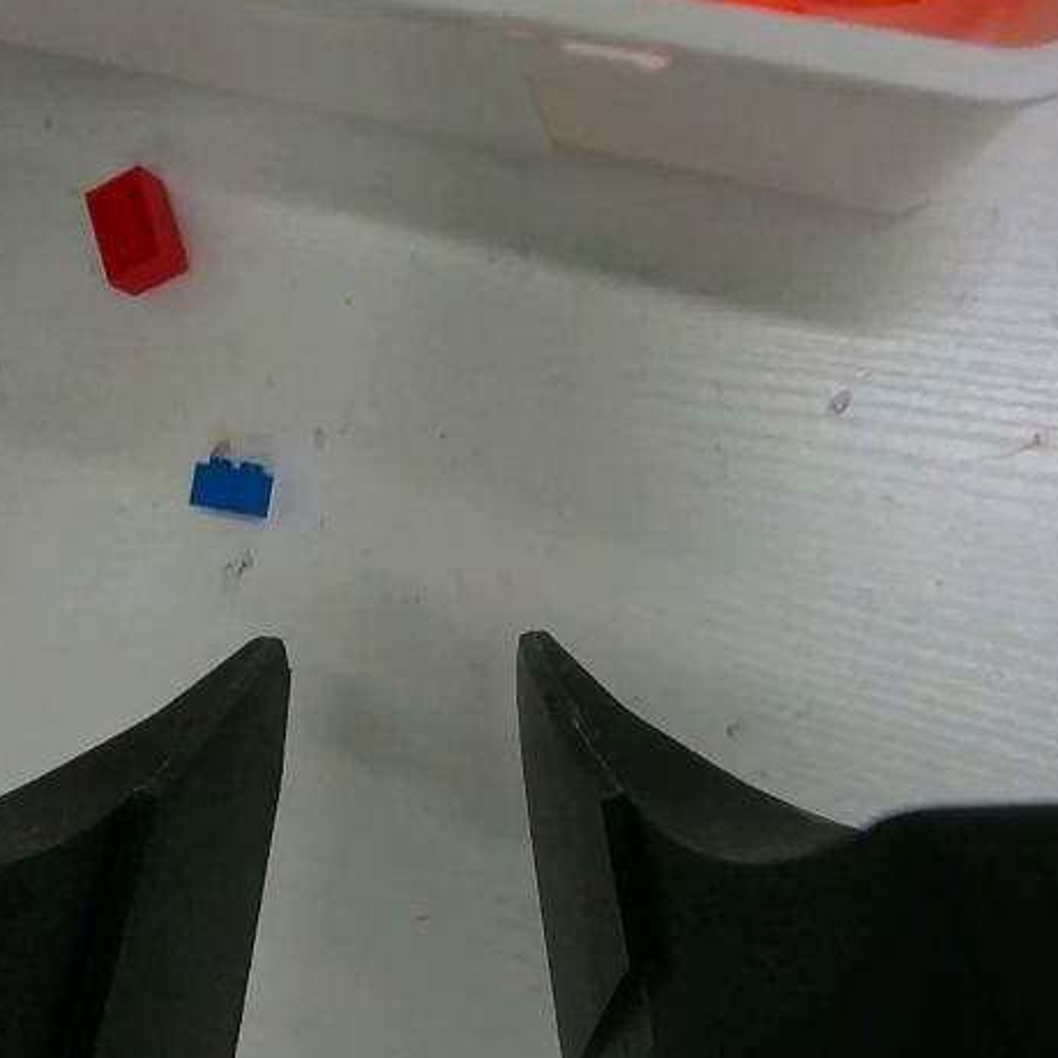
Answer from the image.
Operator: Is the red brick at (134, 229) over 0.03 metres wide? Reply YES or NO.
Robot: NO
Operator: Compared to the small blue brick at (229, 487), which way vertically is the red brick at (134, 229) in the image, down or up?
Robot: up
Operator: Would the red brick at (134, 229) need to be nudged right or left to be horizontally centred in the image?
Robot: right
